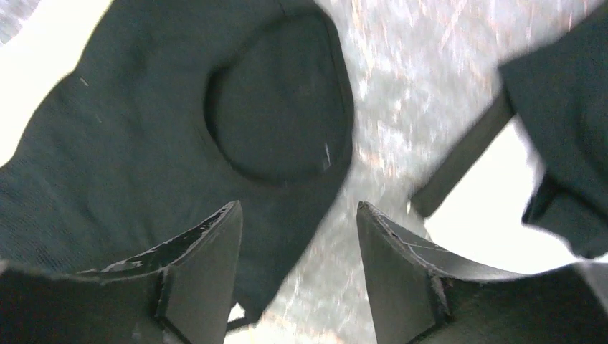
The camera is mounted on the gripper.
What's the spacing between the jaw tips and the black cloth seen at column 195, row 120? Measure in centimeters. Just the number.
=> 10.6
